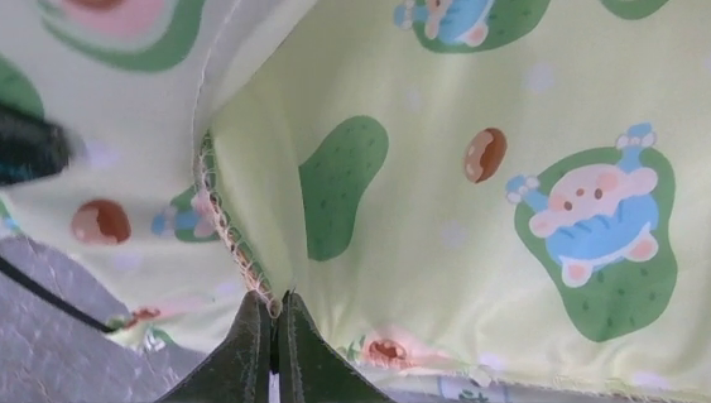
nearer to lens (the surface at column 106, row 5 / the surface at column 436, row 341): surface at column 106, row 5
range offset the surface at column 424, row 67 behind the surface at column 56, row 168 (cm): 7.7
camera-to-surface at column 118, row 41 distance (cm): 10.2
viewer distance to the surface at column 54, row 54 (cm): 10.0
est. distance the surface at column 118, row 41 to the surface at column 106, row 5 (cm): 0.7
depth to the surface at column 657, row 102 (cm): 17.0
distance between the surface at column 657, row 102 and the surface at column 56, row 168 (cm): 16.3
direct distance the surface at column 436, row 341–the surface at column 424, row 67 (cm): 9.3
